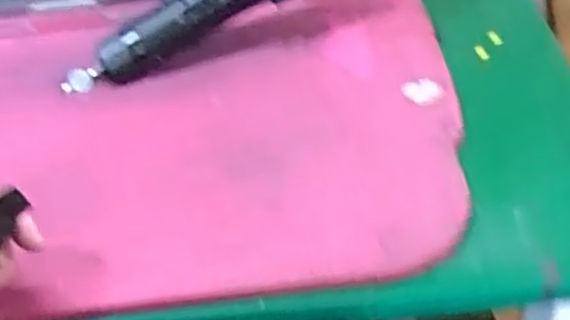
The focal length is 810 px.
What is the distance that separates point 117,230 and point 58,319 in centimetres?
5.6

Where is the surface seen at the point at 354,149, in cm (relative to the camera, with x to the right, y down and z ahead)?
(4.1, -0.7, 49.2)

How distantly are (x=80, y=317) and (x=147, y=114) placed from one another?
0.153 m

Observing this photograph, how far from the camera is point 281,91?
53.3 cm

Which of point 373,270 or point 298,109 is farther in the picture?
point 298,109

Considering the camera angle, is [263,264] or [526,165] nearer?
[263,264]

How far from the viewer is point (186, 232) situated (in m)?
0.447

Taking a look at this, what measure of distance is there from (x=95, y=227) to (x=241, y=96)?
13.5cm

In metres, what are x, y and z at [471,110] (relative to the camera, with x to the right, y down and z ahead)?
(0.120, -0.032, 0.524)

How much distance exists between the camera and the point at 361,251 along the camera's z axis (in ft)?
1.426

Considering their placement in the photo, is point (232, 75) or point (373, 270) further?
point (232, 75)

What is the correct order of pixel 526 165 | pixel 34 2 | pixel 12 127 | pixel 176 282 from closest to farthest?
pixel 176 282, pixel 526 165, pixel 12 127, pixel 34 2

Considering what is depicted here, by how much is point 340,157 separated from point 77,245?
0.522 ft

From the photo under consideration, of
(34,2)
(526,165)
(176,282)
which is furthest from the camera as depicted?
(34,2)

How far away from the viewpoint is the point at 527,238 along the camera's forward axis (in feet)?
1.443

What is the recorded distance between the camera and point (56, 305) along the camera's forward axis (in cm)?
42.1

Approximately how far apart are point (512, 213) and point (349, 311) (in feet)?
0.346

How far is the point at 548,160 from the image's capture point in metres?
0.480

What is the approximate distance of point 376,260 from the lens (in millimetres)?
433

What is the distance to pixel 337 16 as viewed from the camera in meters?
0.592

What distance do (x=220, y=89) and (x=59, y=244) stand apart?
153 mm

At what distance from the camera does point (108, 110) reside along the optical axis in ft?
1.758

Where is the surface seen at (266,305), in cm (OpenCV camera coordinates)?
(-1.0, 7.4, 42.6)
